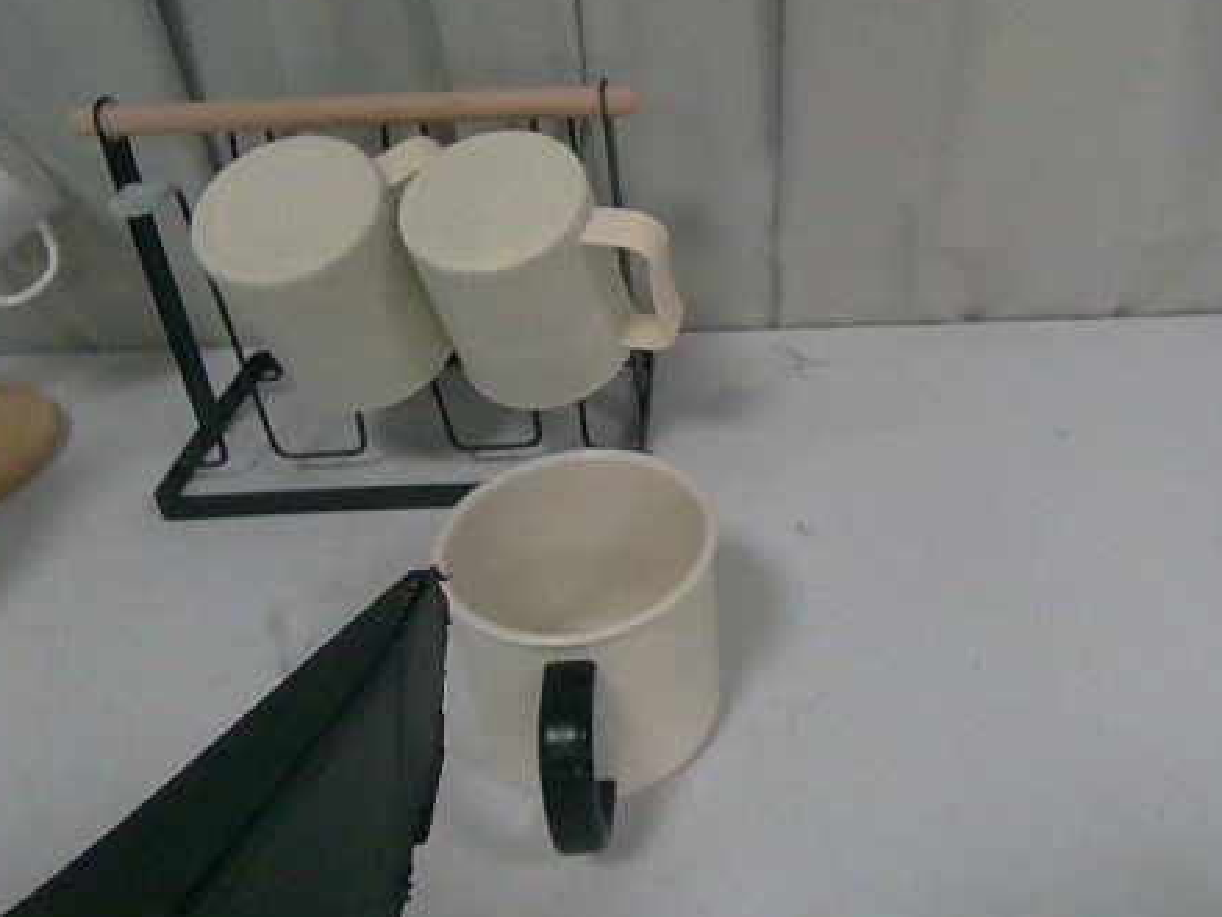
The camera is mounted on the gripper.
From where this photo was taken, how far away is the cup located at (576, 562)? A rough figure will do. 44 cm.
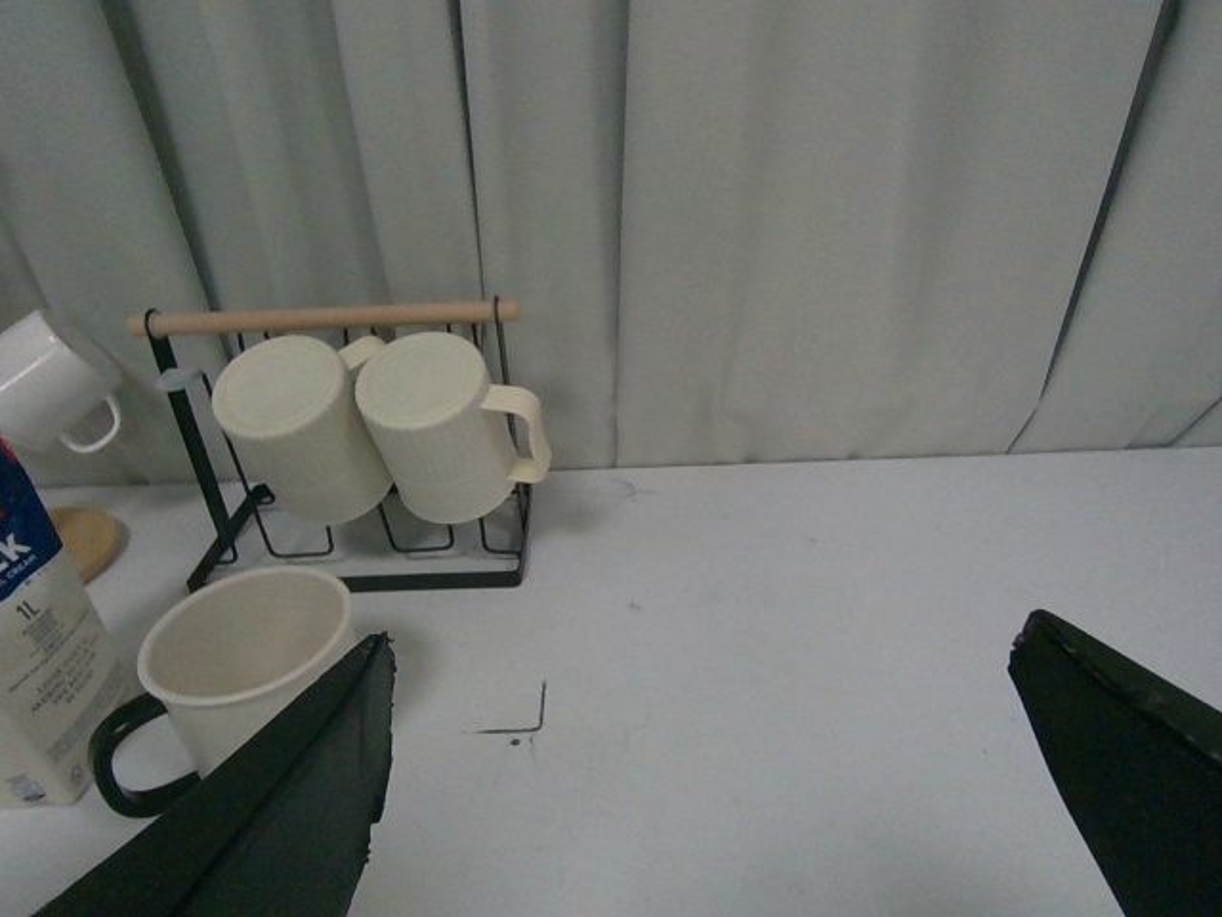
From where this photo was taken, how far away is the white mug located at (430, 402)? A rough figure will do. 42 cm.
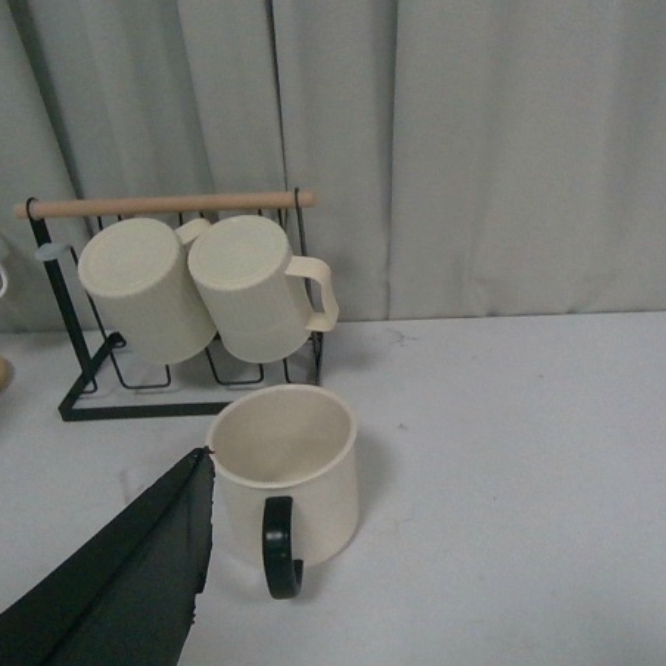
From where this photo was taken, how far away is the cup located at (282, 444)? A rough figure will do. 44 cm.
